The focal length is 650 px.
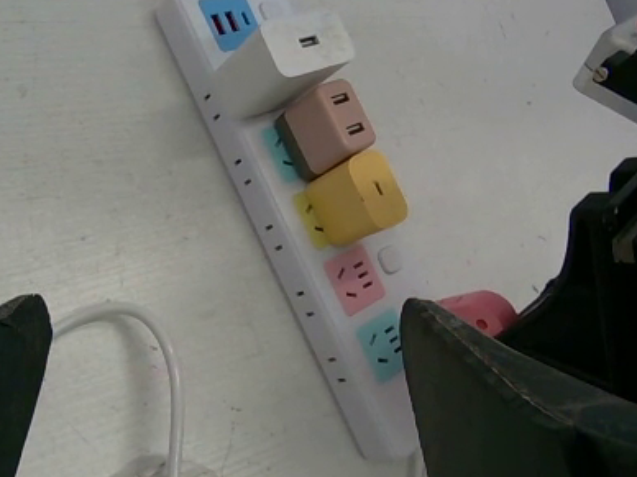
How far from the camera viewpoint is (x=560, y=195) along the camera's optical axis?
1.844 feet

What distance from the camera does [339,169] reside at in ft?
1.135

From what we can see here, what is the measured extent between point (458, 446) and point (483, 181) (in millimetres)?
419

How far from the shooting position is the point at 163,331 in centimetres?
32.0

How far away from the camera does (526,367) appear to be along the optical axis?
0.103 meters

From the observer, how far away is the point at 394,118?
0.473 metres

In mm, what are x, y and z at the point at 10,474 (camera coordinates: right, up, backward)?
(-62, -48, -122)

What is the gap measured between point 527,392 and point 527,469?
0.035 ft

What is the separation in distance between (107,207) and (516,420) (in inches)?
11.17

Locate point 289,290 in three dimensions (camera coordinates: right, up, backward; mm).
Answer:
(-17, -30, -375)

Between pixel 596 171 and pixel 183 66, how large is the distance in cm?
39.9

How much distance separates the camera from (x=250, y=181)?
0.370 meters

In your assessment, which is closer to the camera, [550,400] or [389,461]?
[550,400]

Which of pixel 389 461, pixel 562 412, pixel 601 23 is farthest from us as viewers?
pixel 601 23

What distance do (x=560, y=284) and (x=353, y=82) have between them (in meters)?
0.237

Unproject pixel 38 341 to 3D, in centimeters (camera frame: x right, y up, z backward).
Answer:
(-6.3, -2.3, -13.9)

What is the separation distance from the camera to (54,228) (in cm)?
31.5

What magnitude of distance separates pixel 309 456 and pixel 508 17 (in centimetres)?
42.5

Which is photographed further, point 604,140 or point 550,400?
point 604,140

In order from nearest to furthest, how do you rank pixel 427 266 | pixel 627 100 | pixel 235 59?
1. pixel 627 100
2. pixel 235 59
3. pixel 427 266

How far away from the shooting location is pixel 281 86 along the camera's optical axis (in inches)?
12.81

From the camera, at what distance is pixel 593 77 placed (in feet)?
0.793

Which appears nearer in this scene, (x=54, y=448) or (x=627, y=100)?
(x=627, y=100)
